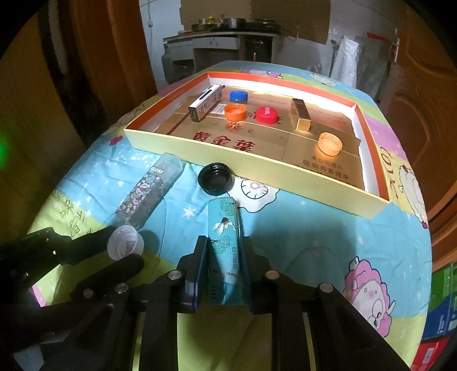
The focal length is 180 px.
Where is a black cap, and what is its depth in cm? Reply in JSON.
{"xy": [216, 181], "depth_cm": 15.2}
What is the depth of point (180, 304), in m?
0.07
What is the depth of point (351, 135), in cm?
20.1
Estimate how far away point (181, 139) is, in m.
0.16
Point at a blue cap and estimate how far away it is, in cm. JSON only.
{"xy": [237, 96], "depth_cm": 25.1}
